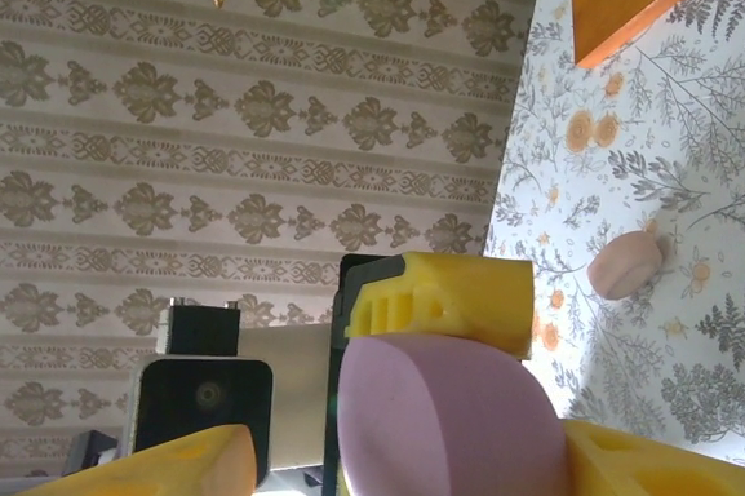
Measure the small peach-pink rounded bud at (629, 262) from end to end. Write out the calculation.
Actual size ≈ 5.3 cm
Edges: (590, 282), (658, 248)
Size in pixels = √((658 - 590)² + (282 - 248)²) = 76 px
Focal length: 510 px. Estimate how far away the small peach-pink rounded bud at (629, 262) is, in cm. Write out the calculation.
Depth = focal length × actual size / size in pixels = 510 × 5.3 / 76 = 35.6 cm
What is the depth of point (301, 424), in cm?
17.6
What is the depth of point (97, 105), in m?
0.58
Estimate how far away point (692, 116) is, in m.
0.35
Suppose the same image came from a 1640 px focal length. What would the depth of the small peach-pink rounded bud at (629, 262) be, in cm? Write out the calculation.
Depth = focal length × actual size / size in pixels = 1640 × 5.3 / 76 = 114.4 cm
